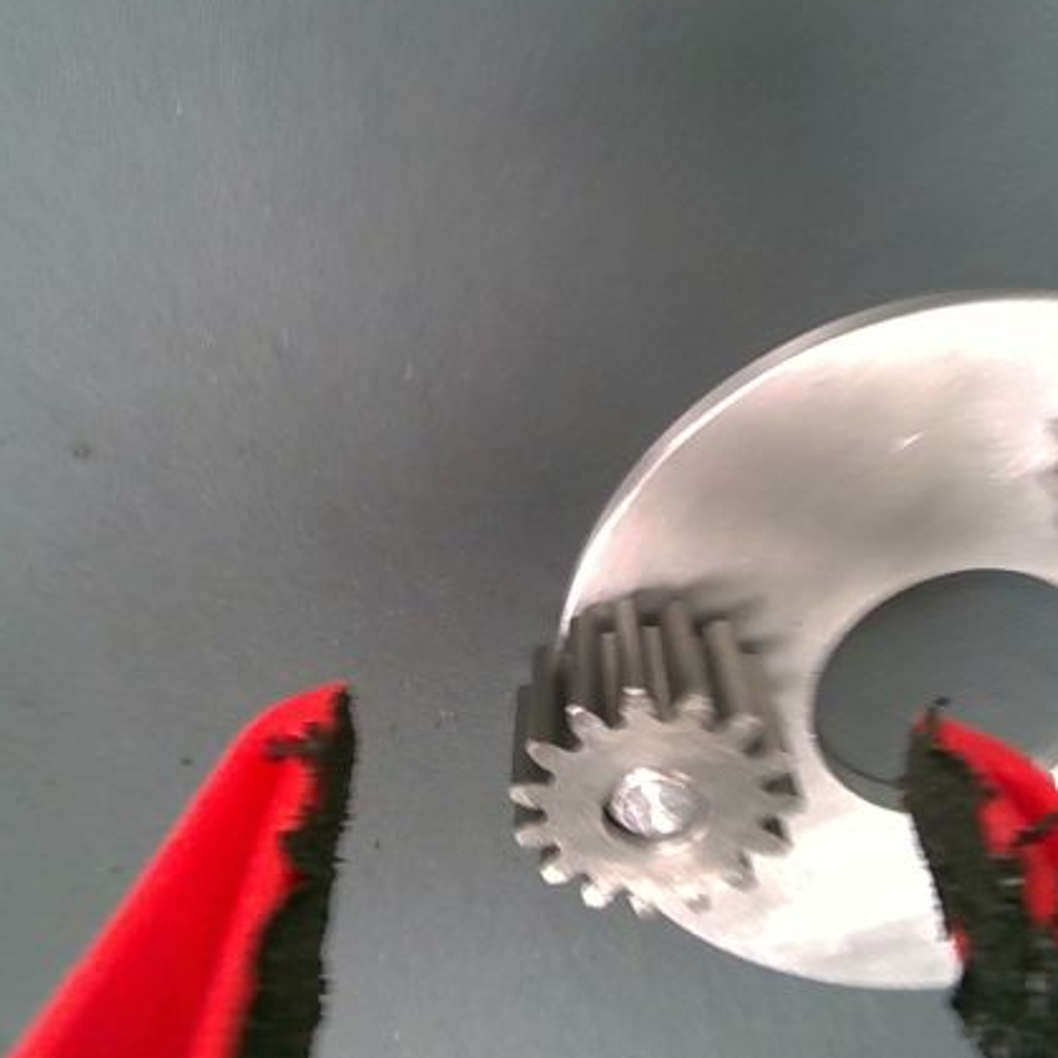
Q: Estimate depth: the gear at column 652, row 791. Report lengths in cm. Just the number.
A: 14.2
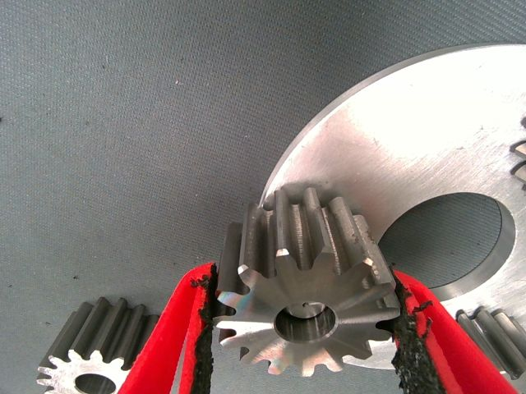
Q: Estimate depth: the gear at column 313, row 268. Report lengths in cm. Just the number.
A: 7.4
